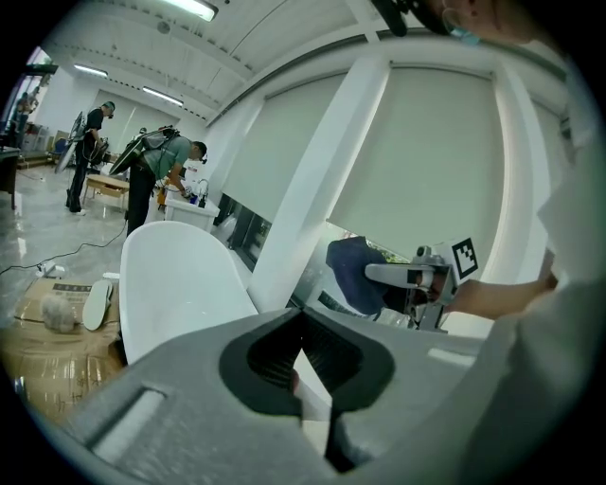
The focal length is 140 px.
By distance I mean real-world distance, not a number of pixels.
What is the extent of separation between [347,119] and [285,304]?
1132 mm

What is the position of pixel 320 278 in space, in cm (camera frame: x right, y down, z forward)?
(13.3, 26.2, 101.8)

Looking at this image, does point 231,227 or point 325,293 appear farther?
point 231,227

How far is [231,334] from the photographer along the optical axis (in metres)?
0.06

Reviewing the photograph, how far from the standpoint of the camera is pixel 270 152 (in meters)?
1.20

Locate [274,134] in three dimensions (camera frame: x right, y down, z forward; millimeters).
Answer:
(-280, -1080, 1224)

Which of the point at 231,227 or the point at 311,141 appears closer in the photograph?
the point at 311,141

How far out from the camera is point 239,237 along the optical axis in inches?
59.44

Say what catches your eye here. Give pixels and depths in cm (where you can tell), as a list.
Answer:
- cloth (352, 275)
- bathtub (174, 284): 83.6 cm

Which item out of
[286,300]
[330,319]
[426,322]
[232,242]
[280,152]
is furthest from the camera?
[232,242]

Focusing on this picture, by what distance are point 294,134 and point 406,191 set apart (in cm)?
99.5

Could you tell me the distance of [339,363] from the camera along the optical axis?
0.07m

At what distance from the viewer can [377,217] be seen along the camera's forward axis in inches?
25.16

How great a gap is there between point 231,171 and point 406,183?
6.131 feet

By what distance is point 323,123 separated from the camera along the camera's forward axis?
67.2 cm

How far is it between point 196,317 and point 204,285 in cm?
25.3

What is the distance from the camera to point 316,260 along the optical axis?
3.431 ft

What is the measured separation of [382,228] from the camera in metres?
0.62
